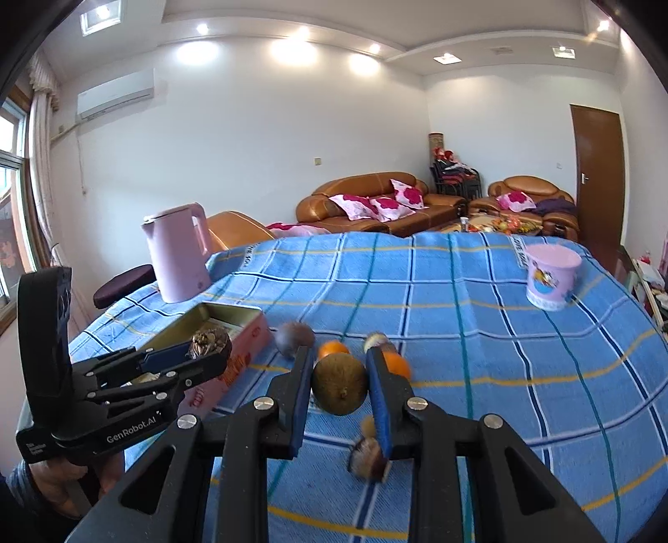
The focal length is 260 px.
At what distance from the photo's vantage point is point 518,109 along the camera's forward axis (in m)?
2.42

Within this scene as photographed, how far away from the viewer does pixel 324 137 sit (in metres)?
2.67

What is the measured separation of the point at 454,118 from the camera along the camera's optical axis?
10.900 ft

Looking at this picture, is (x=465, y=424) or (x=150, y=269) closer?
(x=465, y=424)

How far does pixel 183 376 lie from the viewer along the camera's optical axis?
143 millimetres

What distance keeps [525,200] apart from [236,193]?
339.9 cm

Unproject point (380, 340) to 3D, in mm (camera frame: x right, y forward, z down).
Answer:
(48, 277, 58)

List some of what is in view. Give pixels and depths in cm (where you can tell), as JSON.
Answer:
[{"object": "brown kiwi", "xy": [340, 389], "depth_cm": 9.9}, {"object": "tin box", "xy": [234, 330]}]

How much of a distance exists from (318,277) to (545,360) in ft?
1.39

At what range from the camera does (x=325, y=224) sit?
90.73 inches

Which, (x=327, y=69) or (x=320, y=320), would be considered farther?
(x=327, y=69)

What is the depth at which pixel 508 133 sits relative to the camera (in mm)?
2757

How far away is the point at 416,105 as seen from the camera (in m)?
3.42

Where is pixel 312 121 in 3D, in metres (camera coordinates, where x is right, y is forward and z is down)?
(-0.287, 2.508, -1.923)

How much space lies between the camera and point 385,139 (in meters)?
3.21

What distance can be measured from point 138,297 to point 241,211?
6.707 ft

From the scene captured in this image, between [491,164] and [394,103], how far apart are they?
1.79 m

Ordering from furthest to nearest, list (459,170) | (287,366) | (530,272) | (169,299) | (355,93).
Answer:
(459,170), (355,93), (169,299), (530,272), (287,366)
